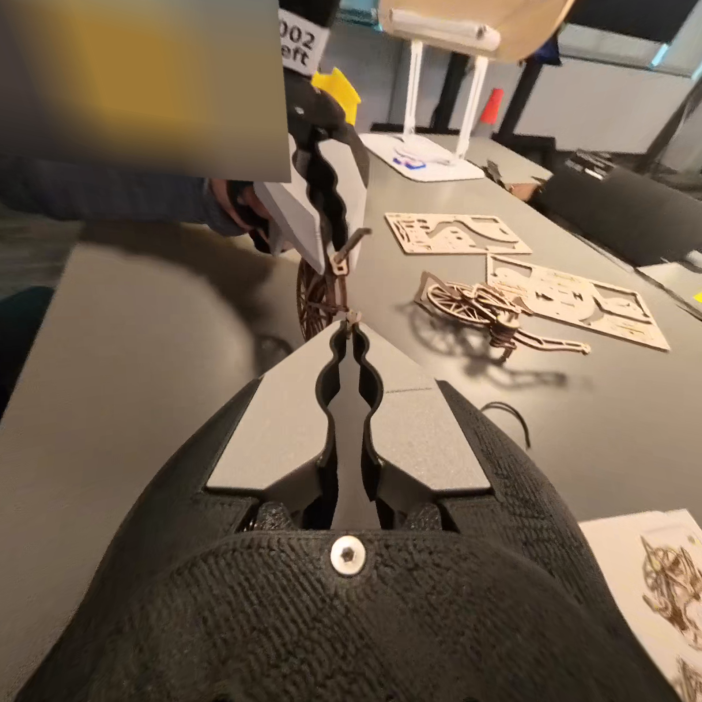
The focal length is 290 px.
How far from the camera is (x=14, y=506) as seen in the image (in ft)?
0.457

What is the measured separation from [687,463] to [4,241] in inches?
87.79

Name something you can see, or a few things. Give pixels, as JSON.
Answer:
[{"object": "spoked wheel assembly", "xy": [317, 300]}]

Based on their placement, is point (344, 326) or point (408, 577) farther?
point (344, 326)

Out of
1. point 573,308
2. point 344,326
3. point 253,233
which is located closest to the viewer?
point 344,326

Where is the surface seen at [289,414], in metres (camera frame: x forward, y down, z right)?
(0.083, 0.018, -0.018)

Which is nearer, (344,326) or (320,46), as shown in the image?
(344,326)

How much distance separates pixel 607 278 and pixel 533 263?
0.086 metres

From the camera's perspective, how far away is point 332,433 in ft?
0.254

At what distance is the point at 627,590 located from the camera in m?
0.134

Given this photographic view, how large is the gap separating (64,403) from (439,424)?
0.216 m

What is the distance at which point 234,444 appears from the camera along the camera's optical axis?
7.5cm

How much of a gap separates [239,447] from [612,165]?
2.209 ft

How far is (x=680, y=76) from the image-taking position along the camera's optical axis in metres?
3.107

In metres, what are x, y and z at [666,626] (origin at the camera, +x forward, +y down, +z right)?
(0.128, 0.119, 0.137)

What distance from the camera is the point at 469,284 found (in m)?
0.301

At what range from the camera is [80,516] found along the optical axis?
0.140 m

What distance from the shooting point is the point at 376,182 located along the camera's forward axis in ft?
1.483
